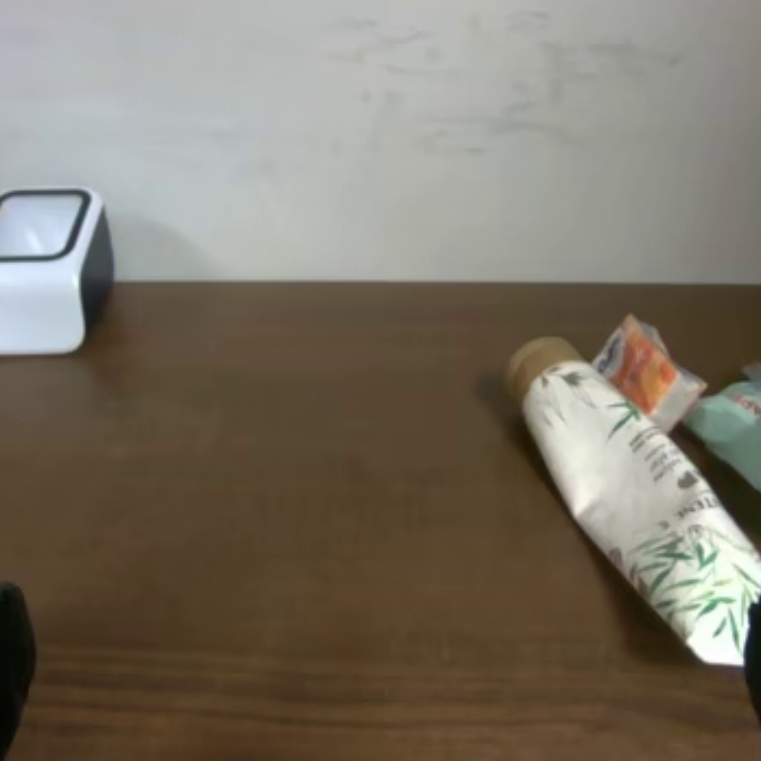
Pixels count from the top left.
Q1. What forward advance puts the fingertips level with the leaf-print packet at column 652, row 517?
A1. About 7.6 inches along the axis.

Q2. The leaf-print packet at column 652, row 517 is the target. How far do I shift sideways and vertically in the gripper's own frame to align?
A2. Shift 4.8 inches to the right and 4.9 inches down.

